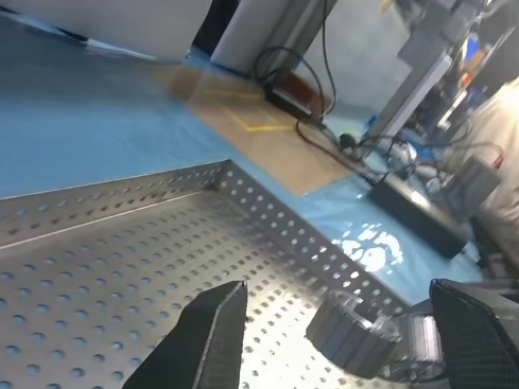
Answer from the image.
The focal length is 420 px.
How much is the width of the ribbed silver-grey metal roller at 350,331? -> 1.3 in or so.
